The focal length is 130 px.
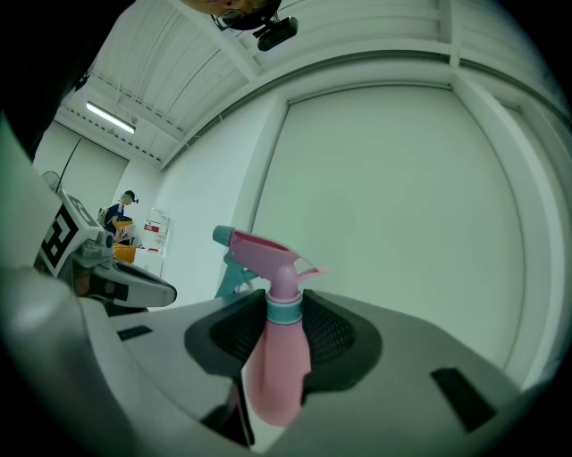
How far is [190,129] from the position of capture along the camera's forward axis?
159.8cm

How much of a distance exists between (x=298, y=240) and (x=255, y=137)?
0.768 metres

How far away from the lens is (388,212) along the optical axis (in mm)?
481

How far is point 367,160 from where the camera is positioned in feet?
1.917

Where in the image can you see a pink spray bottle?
[279,358]

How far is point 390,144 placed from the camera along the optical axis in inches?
21.58

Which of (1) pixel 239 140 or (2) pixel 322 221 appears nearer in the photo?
(2) pixel 322 221

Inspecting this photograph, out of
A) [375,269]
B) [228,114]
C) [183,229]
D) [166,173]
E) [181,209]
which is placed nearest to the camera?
[375,269]

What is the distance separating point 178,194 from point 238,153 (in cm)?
89.2

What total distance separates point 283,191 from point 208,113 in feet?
5.738

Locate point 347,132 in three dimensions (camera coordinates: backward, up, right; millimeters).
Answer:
(-688, 573, 369)

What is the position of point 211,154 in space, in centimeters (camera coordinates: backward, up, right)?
(-107.2, 66.2, -69.7)

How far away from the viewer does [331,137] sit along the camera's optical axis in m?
0.728

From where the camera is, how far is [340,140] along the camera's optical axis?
690mm

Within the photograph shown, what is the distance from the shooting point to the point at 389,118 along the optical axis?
23.00 inches

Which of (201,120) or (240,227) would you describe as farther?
(201,120)

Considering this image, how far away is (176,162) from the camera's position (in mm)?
1773

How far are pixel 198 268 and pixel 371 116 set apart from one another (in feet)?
4.651
